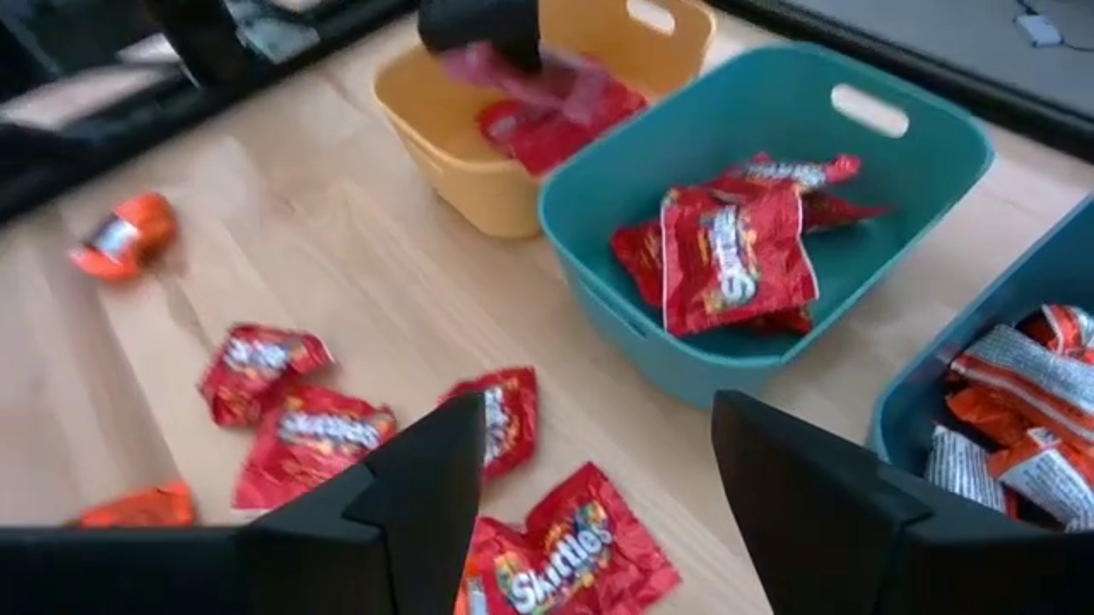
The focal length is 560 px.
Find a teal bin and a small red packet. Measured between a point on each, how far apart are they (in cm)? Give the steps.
Teal bin: pixel (754, 108), depth: about 34.4 cm
Small red packet: pixel (267, 356), depth: about 31.4 cm
Gap in the image plane: about 32.7 cm
Depth gap = 34.4 - 31.4 = 3.0 cm
Distance = sqrt(gap in the image plane^2 + depth gap^2) = sqrt(32.7^2 + 3.0^2) = 32.8 cm
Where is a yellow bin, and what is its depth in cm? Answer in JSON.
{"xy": [652, 53], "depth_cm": 40.0}
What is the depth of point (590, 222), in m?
0.317
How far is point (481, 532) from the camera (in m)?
0.247
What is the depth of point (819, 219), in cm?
31.3
